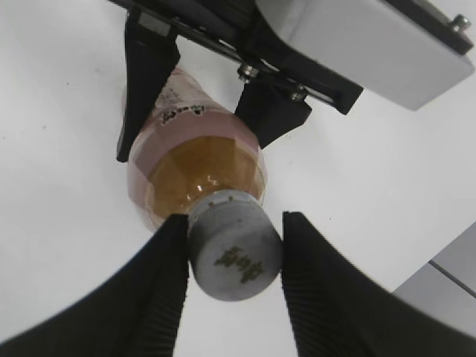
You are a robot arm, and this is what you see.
Q1. The bottle at [201, 159] — how far ahead of the fingertips along the approach axis?
A1. 0.021 meters more.

Q2. Is the arm lined up on the bottle at [201, 159], give or take 0.04 meters? Reply YES or NO.
A2. YES

Q3. How big is the gap between the gripper tips and the white cap at [236, 256]?
A3. The white cap at [236, 256] is 0.015 meters away.

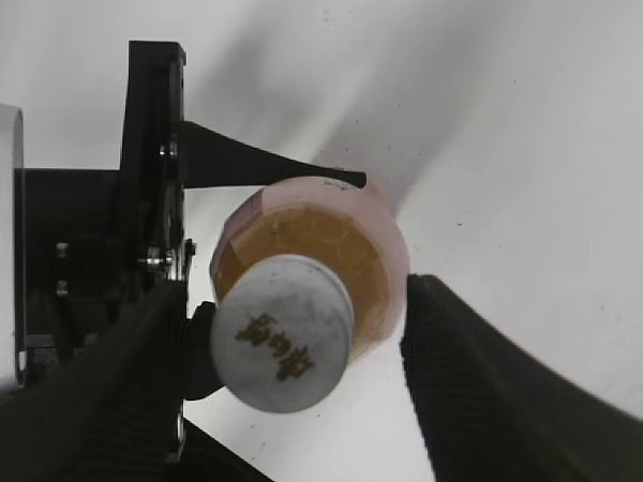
Q4. How big is the gap between the gripper tips and the small round white screw cap at [282, 332]?
A4. The small round white screw cap at [282, 332] is 0.018 meters away.

